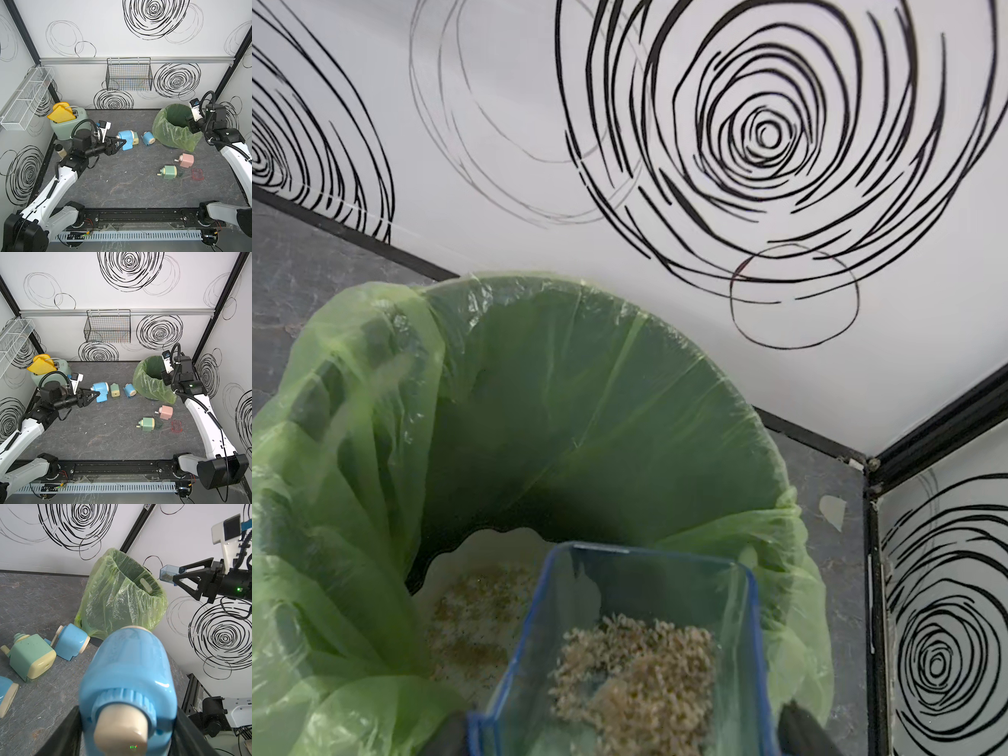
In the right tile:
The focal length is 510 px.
Question: TCP to the green-bagged bin at (568, 323), side/vertical/depth components in inches?
Answer: left: 1.2, then up: 1.1, then forward: 7.2

